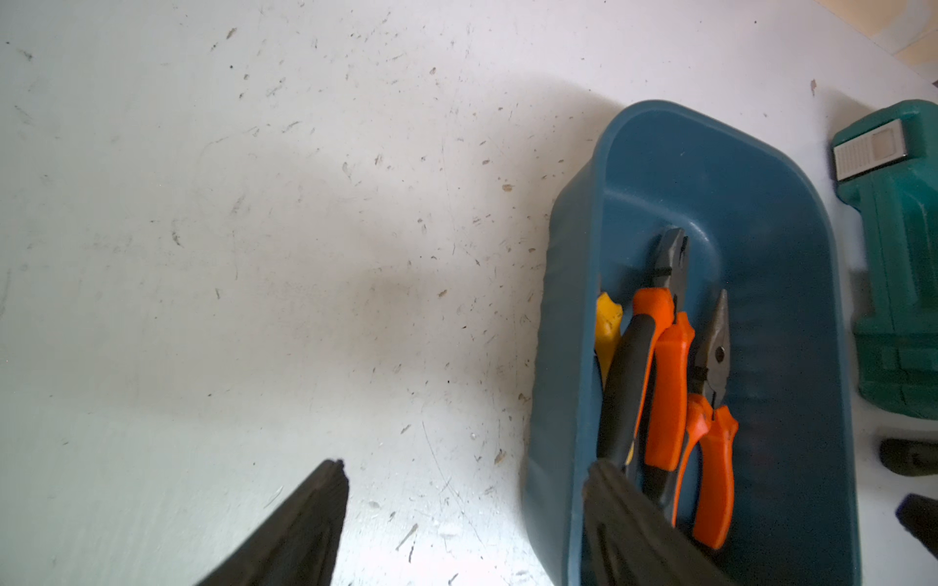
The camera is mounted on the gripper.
If I want the fingers aimed exactly at the dark teal storage box at (x=675, y=169), how do I shift them without going forward? Give it in centimetres. Answer in a sentence.
The move is 13.1 centimeters right and 5.9 centimeters up.
How much more forward travel do the fingers need to be level with the dark teal storage box at (x=675, y=169)? Give it in centimetres. Tell me briefly.
Estimated 15.3 centimeters.
